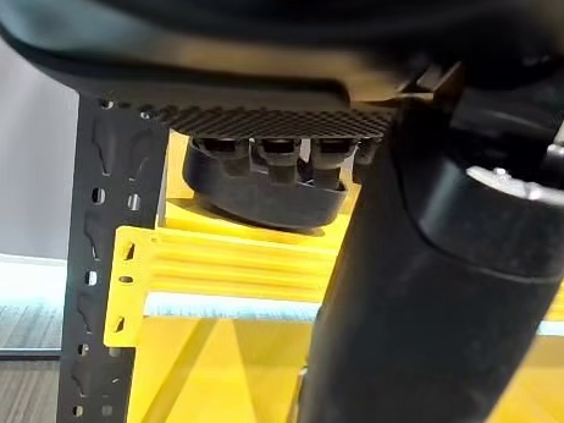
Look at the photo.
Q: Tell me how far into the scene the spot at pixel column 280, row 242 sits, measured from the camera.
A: About 31.0 centimetres from the camera.
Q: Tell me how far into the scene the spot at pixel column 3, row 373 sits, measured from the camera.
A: About 89.1 centimetres from the camera.
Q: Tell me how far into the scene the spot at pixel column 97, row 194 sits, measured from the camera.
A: About 27.9 centimetres from the camera.
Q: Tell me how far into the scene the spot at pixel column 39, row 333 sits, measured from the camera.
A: About 101.4 centimetres from the camera.
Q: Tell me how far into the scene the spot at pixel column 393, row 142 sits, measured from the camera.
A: About 6.3 centimetres from the camera.
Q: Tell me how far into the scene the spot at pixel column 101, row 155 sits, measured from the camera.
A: About 26.5 centimetres from the camera.
